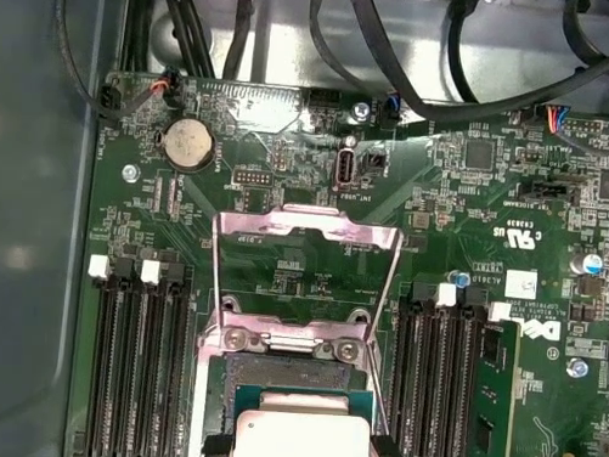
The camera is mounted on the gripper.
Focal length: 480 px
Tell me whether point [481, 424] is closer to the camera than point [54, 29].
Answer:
No.
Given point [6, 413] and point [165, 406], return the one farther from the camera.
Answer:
Point [165, 406], I'd say.
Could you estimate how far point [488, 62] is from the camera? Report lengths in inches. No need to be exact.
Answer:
It's about 9 inches away.
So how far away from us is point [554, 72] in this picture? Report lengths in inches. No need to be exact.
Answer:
It's about 9 inches away.
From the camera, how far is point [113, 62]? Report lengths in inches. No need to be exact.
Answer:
Somewhere near 8 inches.
